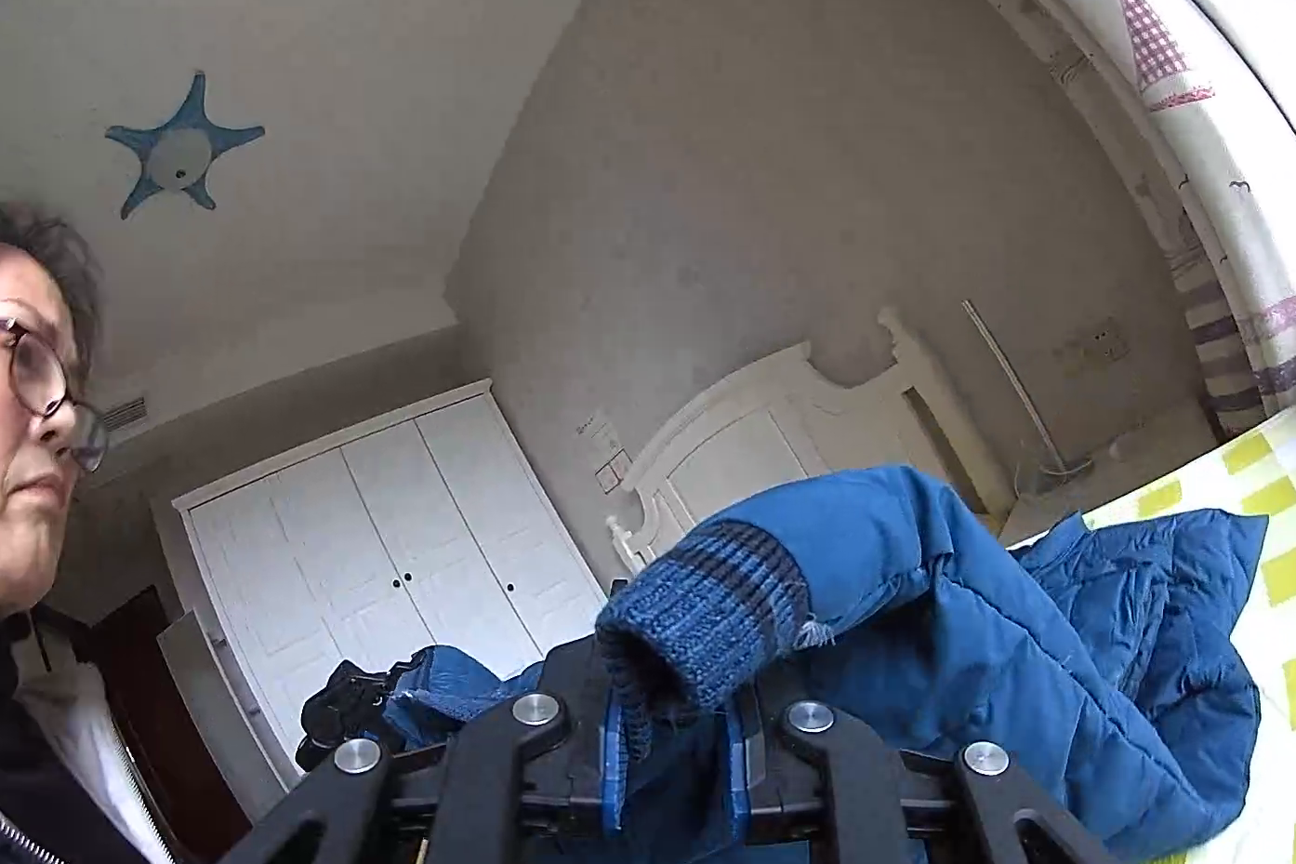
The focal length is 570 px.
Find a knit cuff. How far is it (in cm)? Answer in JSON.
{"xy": [720, 604], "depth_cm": 8.8}
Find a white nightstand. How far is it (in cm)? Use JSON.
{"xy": [1108, 483], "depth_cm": 83.1}
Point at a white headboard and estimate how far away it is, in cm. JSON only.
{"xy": [773, 424], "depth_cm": 164.8}
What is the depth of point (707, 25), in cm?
131.0
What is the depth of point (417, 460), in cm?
252.0
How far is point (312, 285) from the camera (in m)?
2.292
